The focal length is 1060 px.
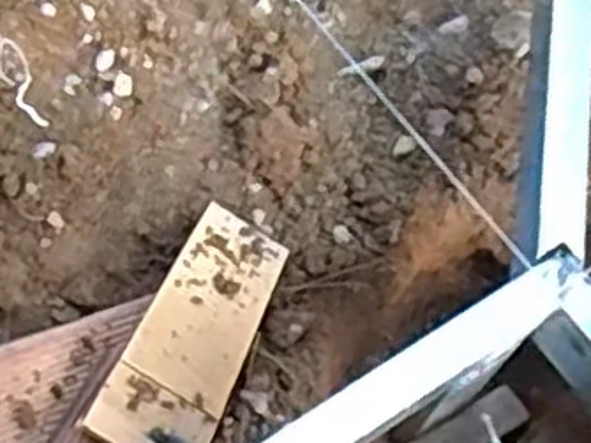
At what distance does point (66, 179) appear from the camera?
73.6 cm

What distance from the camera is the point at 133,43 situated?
0.795 metres

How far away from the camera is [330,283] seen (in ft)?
2.437

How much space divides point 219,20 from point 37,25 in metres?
0.137

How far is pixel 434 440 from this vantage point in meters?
0.777

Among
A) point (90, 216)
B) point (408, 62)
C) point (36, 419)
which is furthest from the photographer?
point (408, 62)

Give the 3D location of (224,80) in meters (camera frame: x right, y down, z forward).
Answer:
(-0.052, -0.104, 0.788)

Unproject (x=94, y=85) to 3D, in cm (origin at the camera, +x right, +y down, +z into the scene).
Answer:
(-14.8, -10.0, 77.3)

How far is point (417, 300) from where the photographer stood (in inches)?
32.44

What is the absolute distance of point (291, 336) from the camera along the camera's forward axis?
720 mm

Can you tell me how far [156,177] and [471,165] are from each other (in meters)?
0.232

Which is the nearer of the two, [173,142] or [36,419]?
[36,419]

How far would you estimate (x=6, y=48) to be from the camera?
0.763 meters

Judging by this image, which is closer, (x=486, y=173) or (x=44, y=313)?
(x=44, y=313)

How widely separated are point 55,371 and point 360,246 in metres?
0.235

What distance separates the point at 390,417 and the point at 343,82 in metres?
0.290

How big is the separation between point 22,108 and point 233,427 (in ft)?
0.907

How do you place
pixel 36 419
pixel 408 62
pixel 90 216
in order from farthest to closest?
1. pixel 408 62
2. pixel 90 216
3. pixel 36 419

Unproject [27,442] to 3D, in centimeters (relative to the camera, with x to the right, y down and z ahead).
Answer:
(-16.6, 13.7, 64.2)

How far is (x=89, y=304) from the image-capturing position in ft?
2.297

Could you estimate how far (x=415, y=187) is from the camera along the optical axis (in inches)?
31.08

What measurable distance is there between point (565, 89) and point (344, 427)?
0.910ft

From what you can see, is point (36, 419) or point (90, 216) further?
point (90, 216)
